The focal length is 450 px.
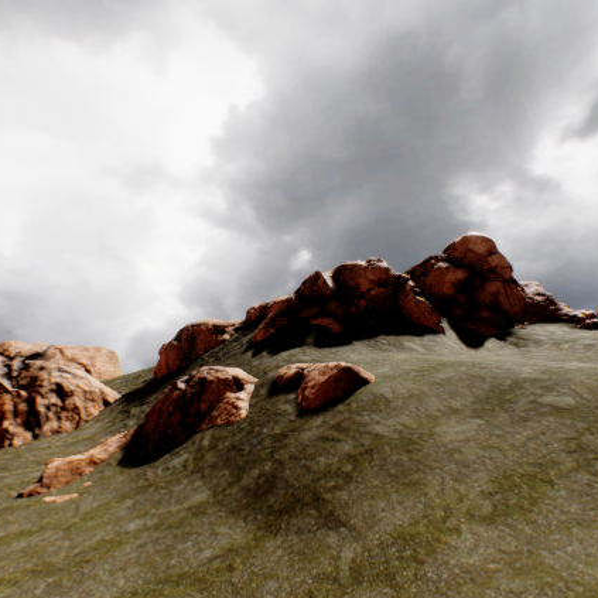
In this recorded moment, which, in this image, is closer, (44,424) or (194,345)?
(44,424)

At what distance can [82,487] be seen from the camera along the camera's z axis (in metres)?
18.1

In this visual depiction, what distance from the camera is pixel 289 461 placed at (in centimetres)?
1373

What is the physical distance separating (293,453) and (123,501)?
6.26 m

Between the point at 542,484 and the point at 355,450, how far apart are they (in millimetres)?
4908

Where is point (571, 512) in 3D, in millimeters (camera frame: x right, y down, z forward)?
(5990, 4708, 9544)

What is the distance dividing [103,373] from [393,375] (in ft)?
182

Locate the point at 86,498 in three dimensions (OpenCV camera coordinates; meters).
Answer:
(-7.62, 7.26, 16.63)

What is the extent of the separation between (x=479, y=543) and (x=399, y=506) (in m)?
1.99

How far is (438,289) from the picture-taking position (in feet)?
110

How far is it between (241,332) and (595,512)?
25.6 m

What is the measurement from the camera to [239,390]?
2104 cm

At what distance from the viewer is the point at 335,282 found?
2944 centimetres

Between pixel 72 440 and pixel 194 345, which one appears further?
pixel 194 345

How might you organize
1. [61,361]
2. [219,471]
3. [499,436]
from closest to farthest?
[499,436] < [219,471] < [61,361]

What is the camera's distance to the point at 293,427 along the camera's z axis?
51.3 feet

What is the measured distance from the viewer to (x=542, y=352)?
23.8 meters

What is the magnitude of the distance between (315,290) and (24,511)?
1815cm

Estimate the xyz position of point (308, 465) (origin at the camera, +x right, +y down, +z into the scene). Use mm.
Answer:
(313, 4909, 13113)

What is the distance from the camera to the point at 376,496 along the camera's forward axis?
11.0 m

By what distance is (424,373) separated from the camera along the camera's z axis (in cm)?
1761

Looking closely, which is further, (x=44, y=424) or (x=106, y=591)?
(x=44, y=424)

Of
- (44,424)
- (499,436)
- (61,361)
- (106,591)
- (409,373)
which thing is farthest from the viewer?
(61,361)
